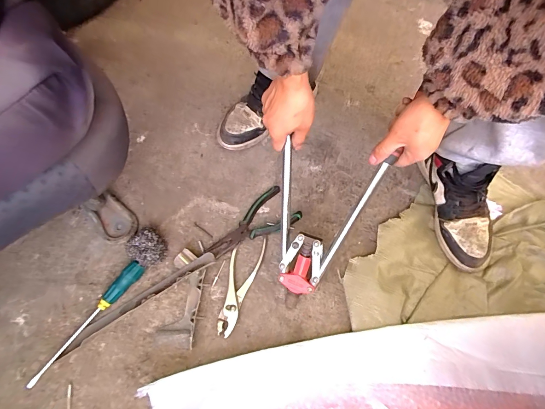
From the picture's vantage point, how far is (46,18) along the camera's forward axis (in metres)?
0.31

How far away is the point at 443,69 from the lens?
32.9 cm

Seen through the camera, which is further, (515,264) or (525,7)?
(515,264)

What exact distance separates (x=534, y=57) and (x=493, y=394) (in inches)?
18.72

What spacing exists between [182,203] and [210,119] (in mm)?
215

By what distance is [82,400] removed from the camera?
1.615 ft

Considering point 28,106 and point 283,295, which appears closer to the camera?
point 28,106

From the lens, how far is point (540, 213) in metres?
0.60

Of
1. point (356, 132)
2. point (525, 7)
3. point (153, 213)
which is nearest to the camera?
point (525, 7)

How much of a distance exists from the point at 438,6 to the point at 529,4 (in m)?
0.81

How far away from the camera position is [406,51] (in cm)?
84.1

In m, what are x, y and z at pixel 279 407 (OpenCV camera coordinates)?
(0.011, 0.306, 0.483)

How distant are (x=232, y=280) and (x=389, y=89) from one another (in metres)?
0.58

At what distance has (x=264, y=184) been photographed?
0.66 meters

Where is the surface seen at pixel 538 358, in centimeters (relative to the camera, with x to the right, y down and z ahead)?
(42.5, 24.6, 51.2)

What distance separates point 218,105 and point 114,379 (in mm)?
572

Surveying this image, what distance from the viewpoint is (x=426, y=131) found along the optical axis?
40.3 cm

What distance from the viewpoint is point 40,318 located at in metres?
0.54

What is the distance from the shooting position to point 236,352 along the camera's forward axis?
1.735ft

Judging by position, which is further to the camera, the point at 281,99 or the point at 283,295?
the point at 283,295

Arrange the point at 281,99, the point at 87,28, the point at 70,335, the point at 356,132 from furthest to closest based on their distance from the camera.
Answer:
the point at 87,28 > the point at 356,132 > the point at 70,335 > the point at 281,99

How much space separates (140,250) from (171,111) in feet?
1.13

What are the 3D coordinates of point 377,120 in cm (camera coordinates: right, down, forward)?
(24.0, -19.1, 73.1)
